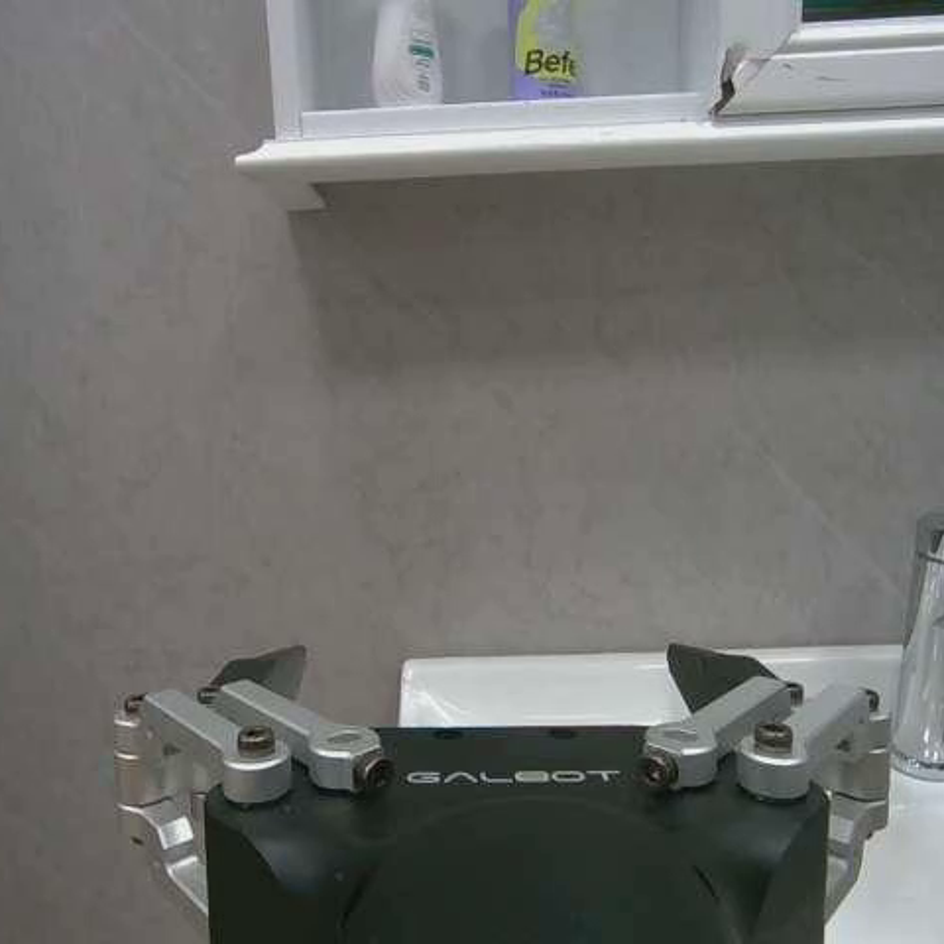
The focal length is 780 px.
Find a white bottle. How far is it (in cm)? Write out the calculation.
Pixel: (408, 77)
Edge pixels: (374, 53), (437, 53)
Size in the image = 437 − 374 = 63 px
True size ≈ 4.1 cm
Distance = focal length × true size ÷ size in the image = 780 × 4.1 ÷ 63 = 50.8 cm
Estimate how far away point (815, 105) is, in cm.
46.1
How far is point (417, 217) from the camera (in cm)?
59.0
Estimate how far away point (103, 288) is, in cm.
61.1
